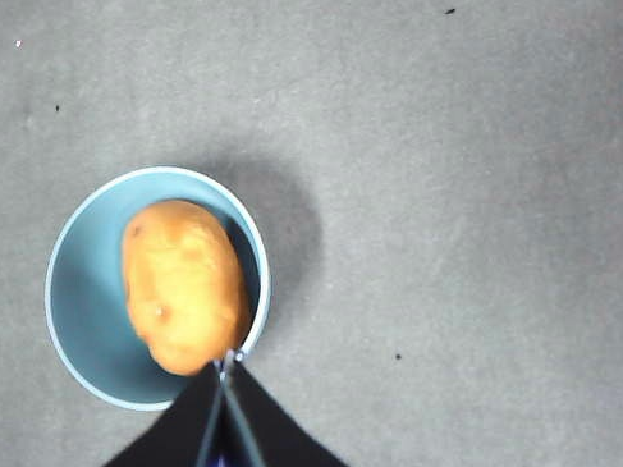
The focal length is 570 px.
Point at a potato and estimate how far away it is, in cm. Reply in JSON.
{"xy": [187, 302], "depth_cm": 27.0}
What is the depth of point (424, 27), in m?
0.313
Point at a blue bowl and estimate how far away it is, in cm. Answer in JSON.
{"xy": [96, 342], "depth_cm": 30.8}
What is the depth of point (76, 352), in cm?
29.4
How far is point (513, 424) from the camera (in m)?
0.269
